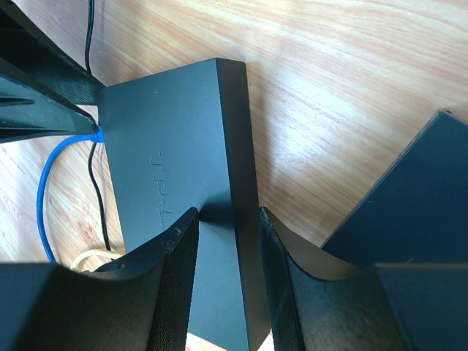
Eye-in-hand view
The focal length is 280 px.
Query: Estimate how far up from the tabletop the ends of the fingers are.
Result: 1.8cm
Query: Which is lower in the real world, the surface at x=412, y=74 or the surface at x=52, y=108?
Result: the surface at x=412, y=74
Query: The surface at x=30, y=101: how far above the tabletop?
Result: 5.9cm
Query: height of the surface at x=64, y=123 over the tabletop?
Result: 4.4cm
